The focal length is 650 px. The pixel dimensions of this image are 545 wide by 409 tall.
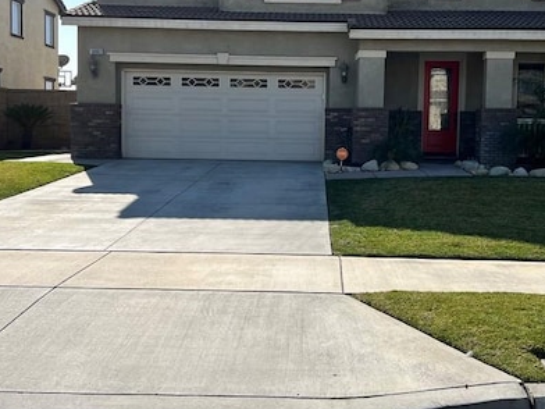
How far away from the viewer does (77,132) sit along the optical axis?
1741 centimetres

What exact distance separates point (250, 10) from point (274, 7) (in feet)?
2.11

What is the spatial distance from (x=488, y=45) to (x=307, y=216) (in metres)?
7.76

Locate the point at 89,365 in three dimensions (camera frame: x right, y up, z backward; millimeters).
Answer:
(-1335, -1171, -4955)

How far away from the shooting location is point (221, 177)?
14.4 m

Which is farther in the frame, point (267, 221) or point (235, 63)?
point (235, 63)

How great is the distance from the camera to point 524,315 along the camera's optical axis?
5.65m

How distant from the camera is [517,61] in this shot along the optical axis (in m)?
17.1

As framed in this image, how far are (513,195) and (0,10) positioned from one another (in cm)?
2277

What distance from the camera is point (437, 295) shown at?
628 centimetres

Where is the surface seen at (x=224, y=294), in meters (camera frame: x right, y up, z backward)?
(-0.47, -0.87, -6.51)

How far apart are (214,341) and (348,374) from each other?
1181 mm

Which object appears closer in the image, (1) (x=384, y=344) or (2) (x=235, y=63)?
(1) (x=384, y=344)

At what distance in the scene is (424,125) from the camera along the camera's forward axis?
58.5 feet

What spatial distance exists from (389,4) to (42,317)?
14.3m

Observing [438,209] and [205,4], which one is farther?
[205,4]

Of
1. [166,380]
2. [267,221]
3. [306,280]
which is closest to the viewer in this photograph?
[166,380]

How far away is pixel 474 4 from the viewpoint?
1744cm

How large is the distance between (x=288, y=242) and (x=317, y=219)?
5.33ft

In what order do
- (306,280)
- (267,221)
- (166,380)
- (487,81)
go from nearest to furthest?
(166,380) < (306,280) < (267,221) < (487,81)

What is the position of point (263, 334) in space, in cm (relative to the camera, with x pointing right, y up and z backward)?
(-7, -107, -548)

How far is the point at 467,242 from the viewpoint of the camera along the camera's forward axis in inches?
341

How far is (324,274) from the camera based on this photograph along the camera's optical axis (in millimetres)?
7228
